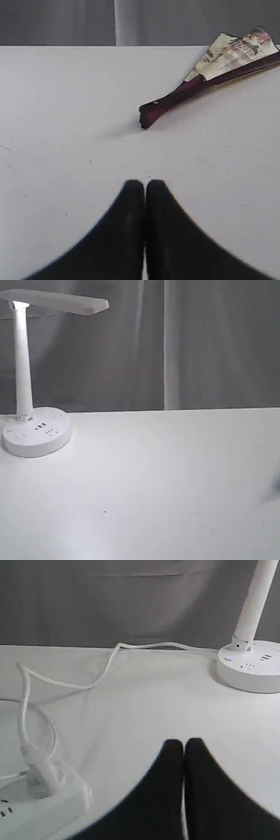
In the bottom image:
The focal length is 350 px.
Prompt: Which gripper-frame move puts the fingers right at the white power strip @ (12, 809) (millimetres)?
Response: 147 mm to the left, 143 mm down, 149 mm forward

